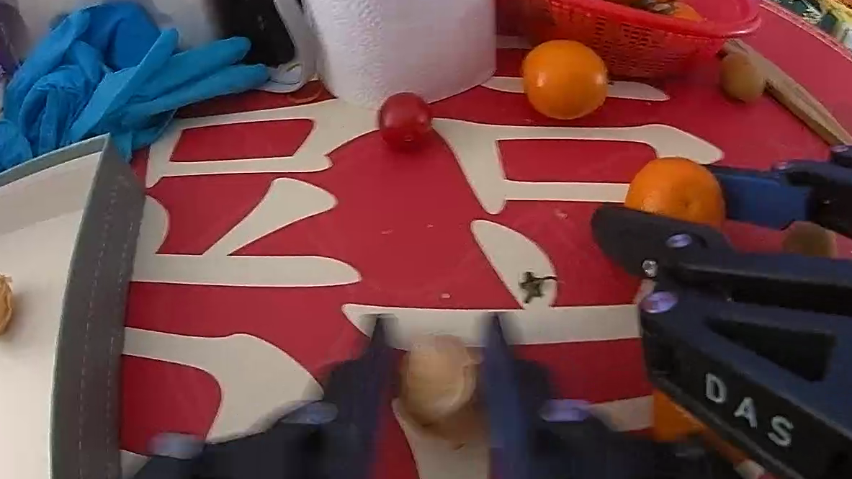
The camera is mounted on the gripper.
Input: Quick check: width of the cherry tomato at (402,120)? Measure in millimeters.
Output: 20 mm
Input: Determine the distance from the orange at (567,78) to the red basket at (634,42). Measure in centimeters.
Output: 4.2 cm
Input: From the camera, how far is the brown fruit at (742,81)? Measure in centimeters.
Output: 18.6 cm
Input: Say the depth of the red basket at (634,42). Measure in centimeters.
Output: 17.0 cm
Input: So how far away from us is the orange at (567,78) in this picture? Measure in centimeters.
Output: 16.3 cm
